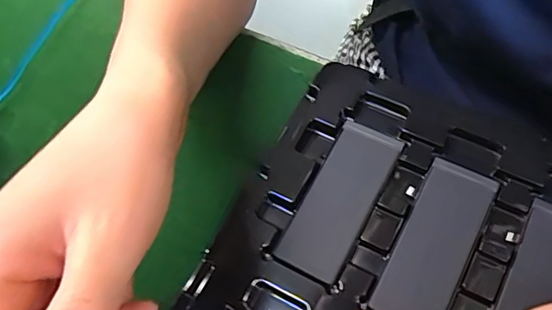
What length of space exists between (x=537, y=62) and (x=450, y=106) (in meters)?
0.104

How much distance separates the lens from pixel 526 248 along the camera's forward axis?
266 millimetres

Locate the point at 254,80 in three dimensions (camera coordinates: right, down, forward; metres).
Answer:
(-0.014, -0.049, 0.349)

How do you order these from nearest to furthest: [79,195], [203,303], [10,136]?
[79,195], [203,303], [10,136]

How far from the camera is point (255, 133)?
0.338m

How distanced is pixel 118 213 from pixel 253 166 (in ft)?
0.499

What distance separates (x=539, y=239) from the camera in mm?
266

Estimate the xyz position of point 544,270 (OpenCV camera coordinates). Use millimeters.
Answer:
(138, 59, 259)

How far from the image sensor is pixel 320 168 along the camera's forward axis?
0.308m

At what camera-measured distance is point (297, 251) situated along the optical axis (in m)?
0.289

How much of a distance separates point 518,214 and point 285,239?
0.129 m

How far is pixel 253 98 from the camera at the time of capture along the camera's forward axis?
0.345 m

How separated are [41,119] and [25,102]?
0.69 inches

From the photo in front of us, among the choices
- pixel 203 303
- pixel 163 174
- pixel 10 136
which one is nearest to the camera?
pixel 163 174

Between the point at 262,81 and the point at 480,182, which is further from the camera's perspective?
the point at 262,81

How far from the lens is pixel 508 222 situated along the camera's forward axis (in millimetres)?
278

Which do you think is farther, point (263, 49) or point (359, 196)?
point (263, 49)

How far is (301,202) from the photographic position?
30.0 cm

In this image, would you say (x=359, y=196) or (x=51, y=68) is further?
(x=51, y=68)

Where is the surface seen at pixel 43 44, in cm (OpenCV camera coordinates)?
(-16.3, -7.8, 38.3)

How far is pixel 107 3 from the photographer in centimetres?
41.9

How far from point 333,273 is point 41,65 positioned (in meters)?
0.255

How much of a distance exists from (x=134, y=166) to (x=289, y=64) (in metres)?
0.181
